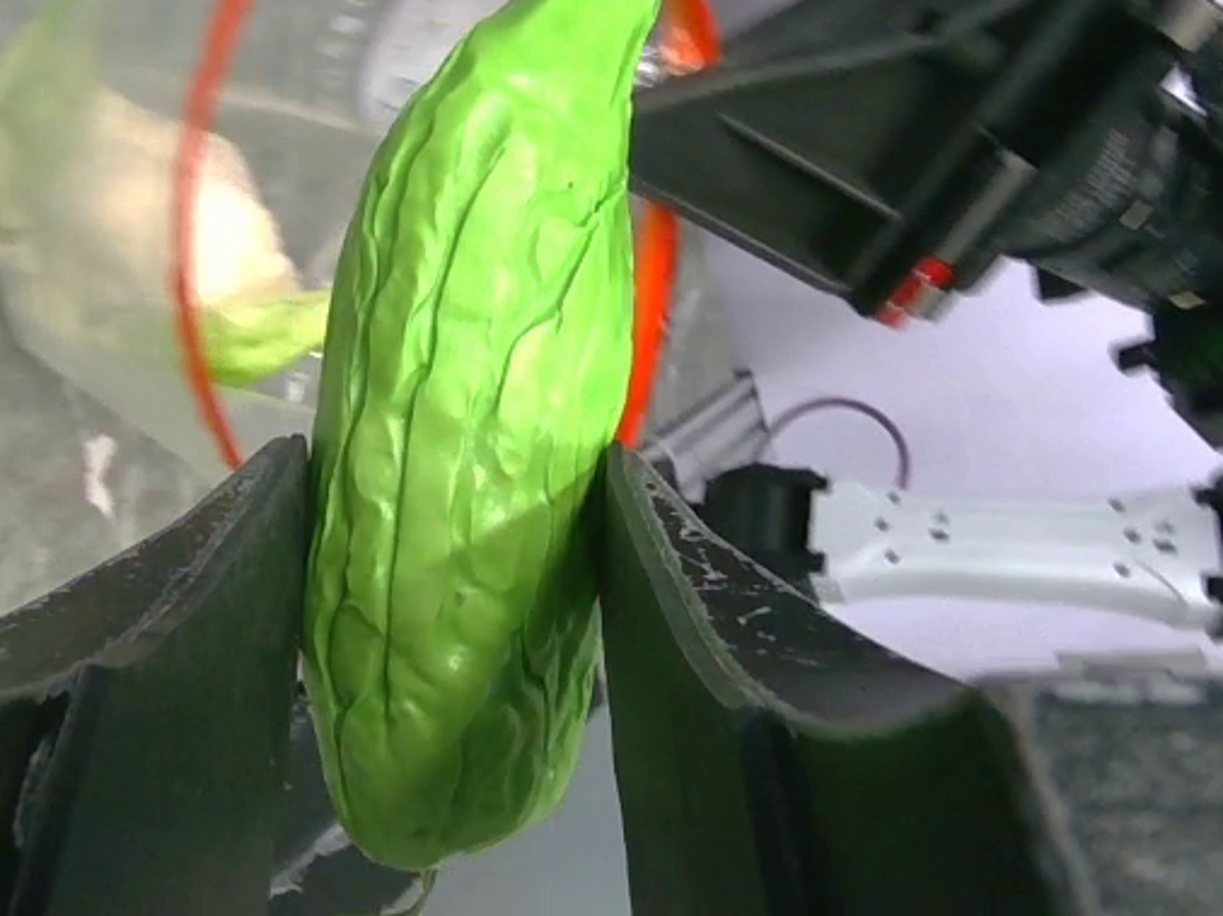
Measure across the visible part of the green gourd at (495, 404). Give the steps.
True size ~ 3.8 cm
Endpoints: (323, 385), (616, 418)
Apparent size = sqrt((616 - 323)**2 + (418 - 385)**2) = 295 px
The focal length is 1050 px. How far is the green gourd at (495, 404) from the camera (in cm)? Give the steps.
Distance from the camera = focal length * true size / apparent size = 1050 * 3.8 / 295 = 13.5 cm
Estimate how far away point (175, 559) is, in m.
0.10
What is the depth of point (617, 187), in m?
0.14
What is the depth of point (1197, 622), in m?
0.51
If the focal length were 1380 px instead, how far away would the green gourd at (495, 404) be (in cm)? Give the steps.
Distance from the camera = focal length * true size / apparent size = 1380 * 3.8 / 295 = 17.8 cm
